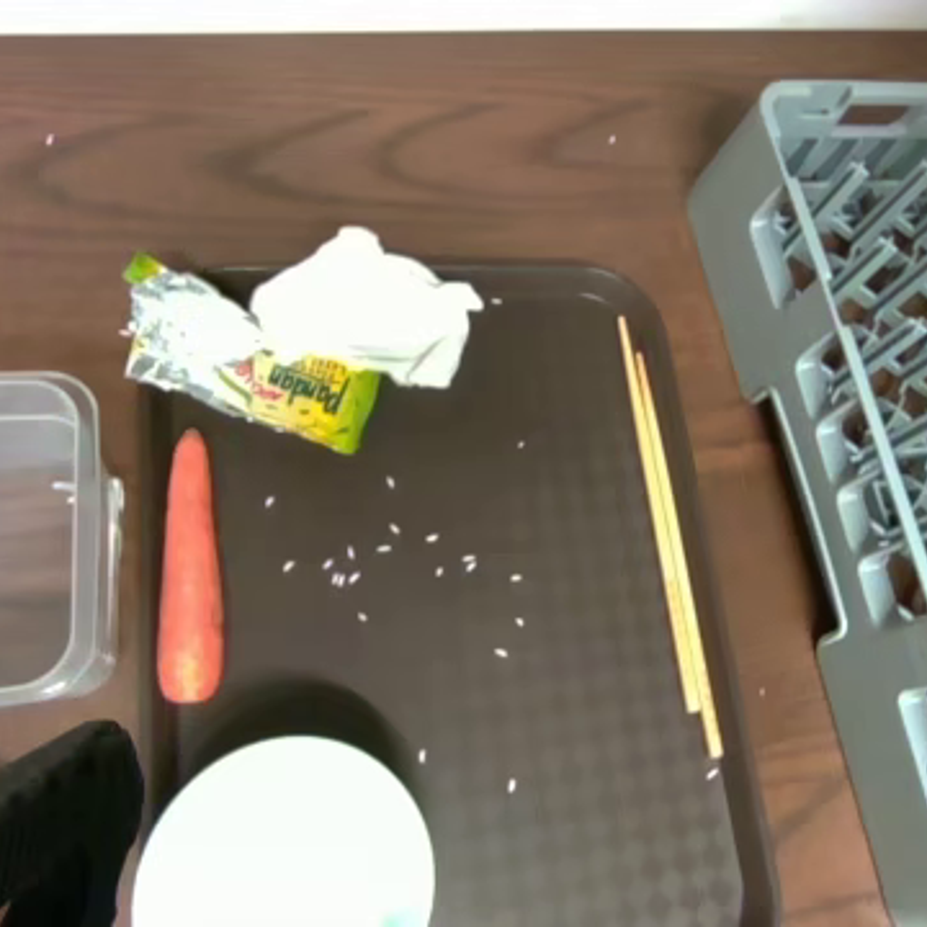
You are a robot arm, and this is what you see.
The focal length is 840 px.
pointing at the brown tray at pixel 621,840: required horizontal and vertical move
right 43mm, down 287mm
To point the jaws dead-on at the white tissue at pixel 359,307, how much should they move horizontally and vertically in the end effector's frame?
left 98mm, down 52mm
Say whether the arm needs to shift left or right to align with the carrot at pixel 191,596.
left
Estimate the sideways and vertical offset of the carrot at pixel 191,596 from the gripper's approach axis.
left 163mm, down 156mm
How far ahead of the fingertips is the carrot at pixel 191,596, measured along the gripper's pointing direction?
254mm
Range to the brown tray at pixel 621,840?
425mm
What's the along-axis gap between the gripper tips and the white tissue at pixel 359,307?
378mm
